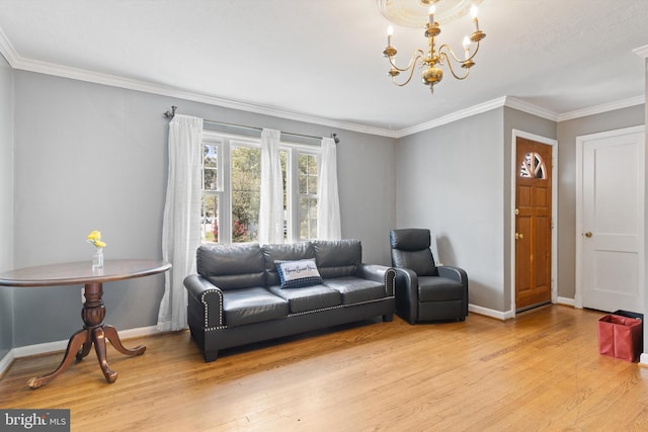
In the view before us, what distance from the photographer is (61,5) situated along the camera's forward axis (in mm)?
2080

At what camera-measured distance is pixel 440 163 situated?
450 centimetres

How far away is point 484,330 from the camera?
345 centimetres

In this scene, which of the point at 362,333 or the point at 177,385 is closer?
the point at 177,385

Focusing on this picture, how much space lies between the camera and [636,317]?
9.65 feet

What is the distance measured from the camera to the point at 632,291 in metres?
3.76

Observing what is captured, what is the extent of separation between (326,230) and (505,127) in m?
2.49

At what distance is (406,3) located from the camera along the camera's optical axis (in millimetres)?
2016

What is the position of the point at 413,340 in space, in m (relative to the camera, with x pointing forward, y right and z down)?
(3.18, 0.88, 1.23)

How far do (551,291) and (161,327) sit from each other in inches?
194

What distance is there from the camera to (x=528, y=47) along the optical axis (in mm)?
2561

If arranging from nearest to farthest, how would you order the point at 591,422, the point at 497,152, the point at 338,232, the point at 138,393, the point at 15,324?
the point at 591,422 < the point at 138,393 < the point at 15,324 < the point at 497,152 < the point at 338,232

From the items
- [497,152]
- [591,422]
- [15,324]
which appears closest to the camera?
[591,422]

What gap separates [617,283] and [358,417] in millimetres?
3852

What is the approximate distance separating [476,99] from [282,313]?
10.5 ft

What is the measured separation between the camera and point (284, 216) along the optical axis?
4.18 meters

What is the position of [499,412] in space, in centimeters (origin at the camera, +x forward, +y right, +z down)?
(200, 109, 122)

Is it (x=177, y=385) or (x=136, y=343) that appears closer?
(x=177, y=385)

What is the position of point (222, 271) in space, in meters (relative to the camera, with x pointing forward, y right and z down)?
(3.32, -1.05, 0.57)

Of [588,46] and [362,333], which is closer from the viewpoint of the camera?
[588,46]

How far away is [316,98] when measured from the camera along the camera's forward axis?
3723 millimetres

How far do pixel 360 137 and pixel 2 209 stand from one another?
405cm

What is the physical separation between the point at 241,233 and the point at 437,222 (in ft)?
8.81
